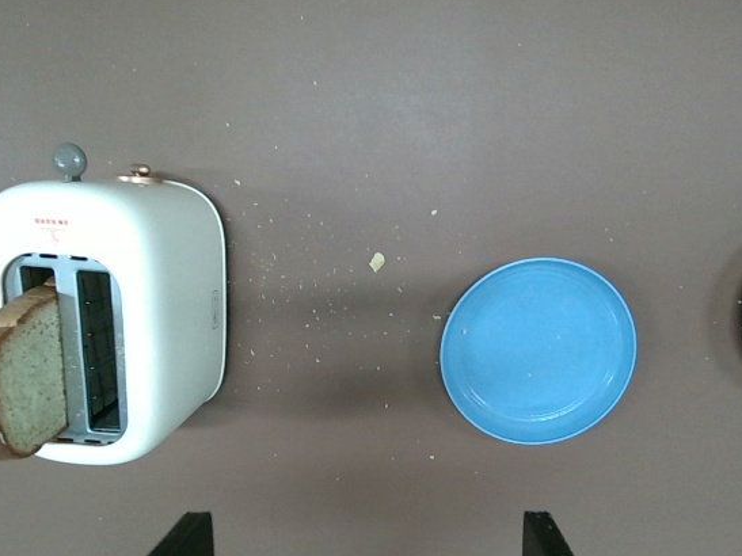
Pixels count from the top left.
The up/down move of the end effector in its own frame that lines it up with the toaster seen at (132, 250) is 9.7 cm up.
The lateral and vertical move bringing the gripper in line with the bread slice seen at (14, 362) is 24.9 cm left and 2.1 cm up.
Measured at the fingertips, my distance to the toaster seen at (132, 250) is 30.5 cm.
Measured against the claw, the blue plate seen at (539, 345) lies right.
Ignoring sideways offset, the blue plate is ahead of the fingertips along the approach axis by 38.5 cm.
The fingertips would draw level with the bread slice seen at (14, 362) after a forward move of 18.4 cm.
